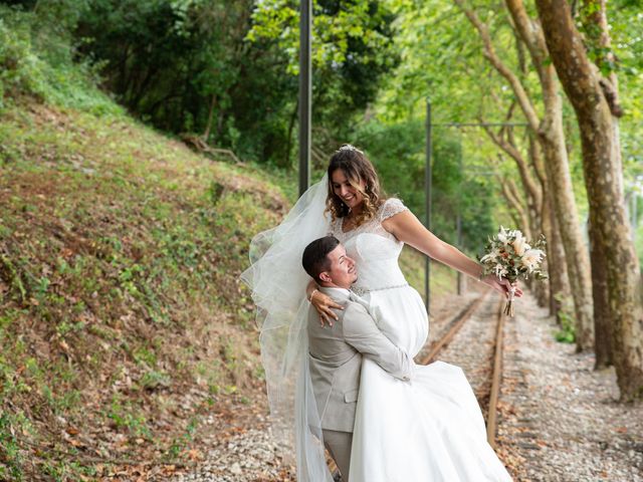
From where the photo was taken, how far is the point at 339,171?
3.86 metres

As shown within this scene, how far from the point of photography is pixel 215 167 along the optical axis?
18891 millimetres

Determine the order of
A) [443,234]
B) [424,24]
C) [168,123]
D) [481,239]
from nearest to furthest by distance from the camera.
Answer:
[424,24]
[168,123]
[443,234]
[481,239]

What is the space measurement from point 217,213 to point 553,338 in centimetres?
1040

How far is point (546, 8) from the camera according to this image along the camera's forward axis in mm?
8875

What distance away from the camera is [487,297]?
40906 millimetres

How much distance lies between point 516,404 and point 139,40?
1749 cm

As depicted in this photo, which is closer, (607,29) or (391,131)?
(607,29)

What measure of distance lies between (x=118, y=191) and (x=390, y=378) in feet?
31.3

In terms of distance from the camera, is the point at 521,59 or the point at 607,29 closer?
the point at 607,29

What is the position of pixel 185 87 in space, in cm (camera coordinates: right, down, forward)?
(-466, -525, 2325)

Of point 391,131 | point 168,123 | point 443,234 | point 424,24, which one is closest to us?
point 424,24

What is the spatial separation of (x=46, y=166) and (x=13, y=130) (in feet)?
5.46

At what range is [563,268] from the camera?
22219 mm

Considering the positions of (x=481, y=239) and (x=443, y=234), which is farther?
(x=481, y=239)

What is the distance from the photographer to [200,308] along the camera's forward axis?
10789 millimetres

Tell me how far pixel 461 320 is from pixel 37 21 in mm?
15564

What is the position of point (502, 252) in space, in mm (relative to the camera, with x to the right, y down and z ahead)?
(1088, 69, 4070)

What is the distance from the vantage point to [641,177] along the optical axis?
24.8 metres

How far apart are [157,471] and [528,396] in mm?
6642

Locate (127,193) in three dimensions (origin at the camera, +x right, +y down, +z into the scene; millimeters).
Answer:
(-3524, -865, 12305)

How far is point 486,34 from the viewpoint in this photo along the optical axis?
16.5m

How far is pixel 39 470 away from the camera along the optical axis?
5586mm
